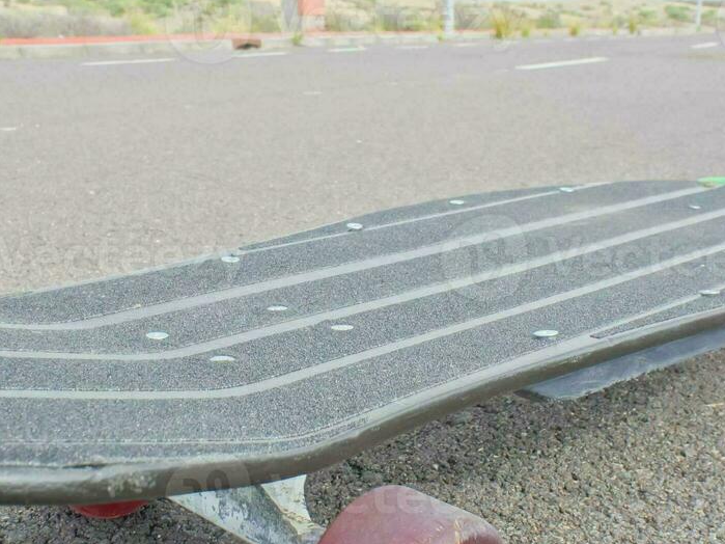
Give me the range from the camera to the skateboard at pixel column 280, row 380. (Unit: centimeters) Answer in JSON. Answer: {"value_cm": 50}
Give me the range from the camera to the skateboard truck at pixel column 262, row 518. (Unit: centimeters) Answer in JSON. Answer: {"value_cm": 49}
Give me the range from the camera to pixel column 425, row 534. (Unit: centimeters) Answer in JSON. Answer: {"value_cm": 46}
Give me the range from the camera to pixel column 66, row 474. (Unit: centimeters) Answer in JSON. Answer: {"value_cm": 41}
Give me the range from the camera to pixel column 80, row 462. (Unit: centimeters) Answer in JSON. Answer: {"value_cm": 42}
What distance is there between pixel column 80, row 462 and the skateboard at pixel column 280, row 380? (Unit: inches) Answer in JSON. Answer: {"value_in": 4}
